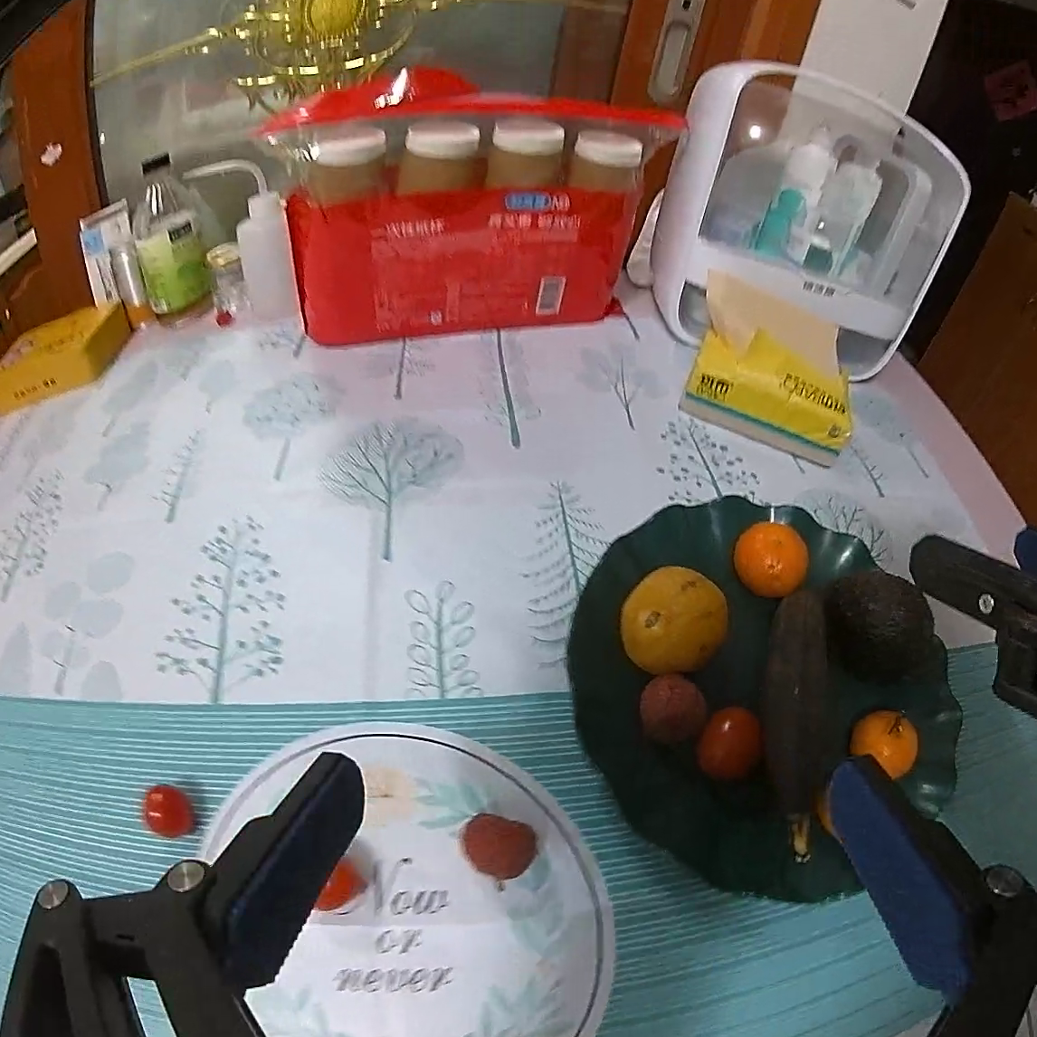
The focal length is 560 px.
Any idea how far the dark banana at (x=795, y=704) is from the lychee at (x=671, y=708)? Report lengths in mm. Straight line: 58 millimeters.
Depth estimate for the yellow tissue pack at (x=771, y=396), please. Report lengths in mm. It's 384 millimeters away.
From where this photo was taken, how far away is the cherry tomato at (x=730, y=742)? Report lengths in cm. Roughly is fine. Depth: 25 centimeters.
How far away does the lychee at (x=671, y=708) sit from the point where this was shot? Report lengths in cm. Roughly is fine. Around 25 centimeters.
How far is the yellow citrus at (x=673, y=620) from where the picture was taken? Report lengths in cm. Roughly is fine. About 26 centimeters.
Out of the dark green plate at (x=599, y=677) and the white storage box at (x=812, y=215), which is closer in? The dark green plate is closest.
